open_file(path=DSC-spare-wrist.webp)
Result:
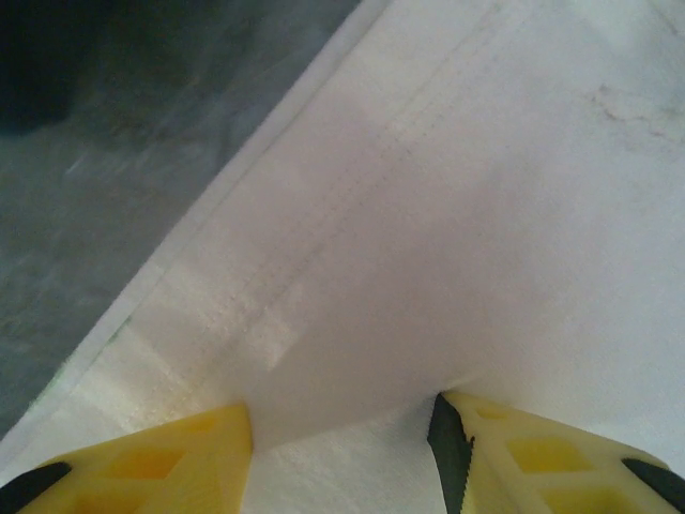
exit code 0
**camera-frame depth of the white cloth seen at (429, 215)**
0.083 meters

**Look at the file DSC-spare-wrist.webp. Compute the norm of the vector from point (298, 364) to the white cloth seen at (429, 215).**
0.041 meters

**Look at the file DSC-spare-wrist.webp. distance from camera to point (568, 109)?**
0.079 meters

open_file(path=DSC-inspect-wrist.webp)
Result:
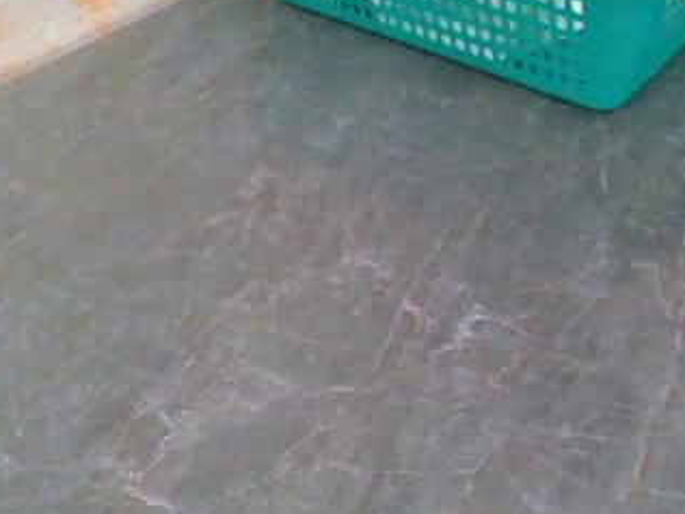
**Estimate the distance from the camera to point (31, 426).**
0.366 meters

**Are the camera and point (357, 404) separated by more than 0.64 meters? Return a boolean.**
false

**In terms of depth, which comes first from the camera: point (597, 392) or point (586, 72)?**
point (597, 392)

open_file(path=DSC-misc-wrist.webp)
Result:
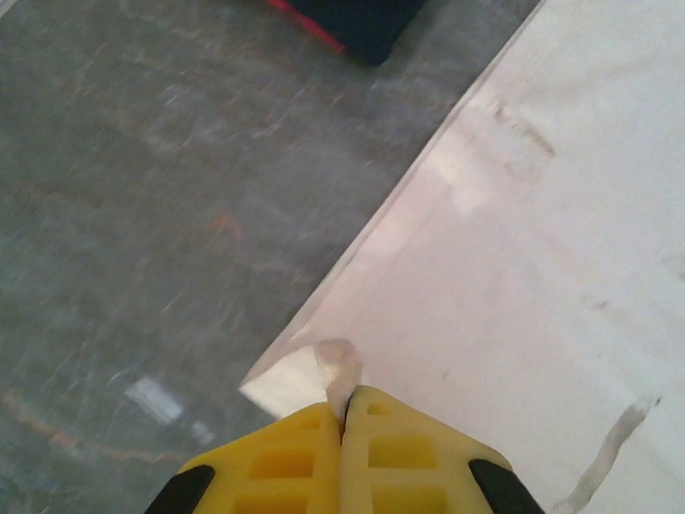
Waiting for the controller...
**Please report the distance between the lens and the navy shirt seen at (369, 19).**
0.196 meters

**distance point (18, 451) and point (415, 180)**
0.267 meters

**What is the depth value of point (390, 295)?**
0.235 meters

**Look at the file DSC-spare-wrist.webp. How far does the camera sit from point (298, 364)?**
0.090 meters

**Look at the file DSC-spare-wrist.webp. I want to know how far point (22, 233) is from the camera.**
0.088 meters

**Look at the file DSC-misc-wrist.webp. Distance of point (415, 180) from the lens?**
0.236 meters

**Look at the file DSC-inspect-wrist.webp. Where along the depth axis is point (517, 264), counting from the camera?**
0.400 meters

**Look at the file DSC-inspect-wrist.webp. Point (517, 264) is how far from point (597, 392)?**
0.082 meters

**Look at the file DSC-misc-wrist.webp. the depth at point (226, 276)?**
0.234 meters

